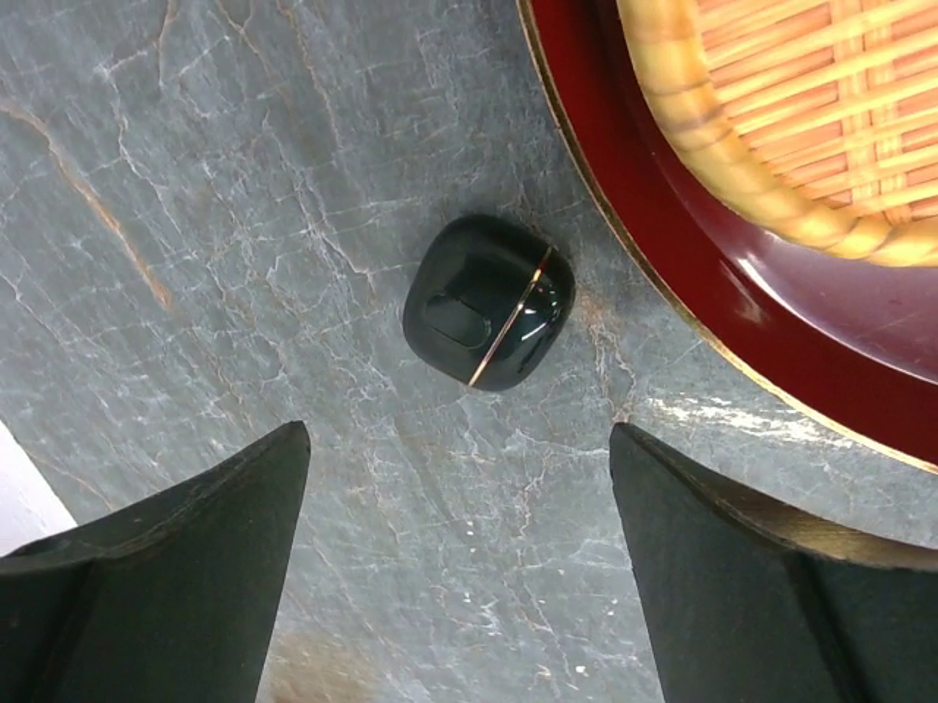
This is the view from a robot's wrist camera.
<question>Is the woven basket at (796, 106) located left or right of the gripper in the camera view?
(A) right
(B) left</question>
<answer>A</answer>
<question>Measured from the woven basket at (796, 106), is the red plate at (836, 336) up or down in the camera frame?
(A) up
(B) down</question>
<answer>B</answer>
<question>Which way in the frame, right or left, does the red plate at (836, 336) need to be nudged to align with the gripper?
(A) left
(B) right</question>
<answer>A</answer>
